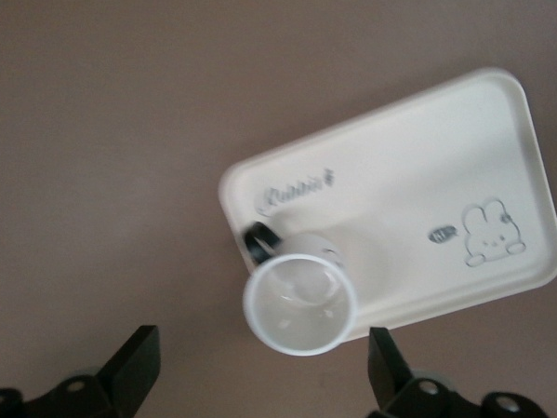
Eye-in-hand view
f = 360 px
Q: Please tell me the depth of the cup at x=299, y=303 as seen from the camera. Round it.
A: roughly 39 cm
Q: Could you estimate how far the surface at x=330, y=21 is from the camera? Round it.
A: roughly 34 cm
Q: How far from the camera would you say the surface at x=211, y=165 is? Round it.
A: roughly 38 cm
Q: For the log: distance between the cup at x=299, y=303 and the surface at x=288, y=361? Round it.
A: roughly 8 cm
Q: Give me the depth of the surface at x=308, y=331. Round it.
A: roughly 34 cm
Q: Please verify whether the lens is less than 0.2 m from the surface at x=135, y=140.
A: no
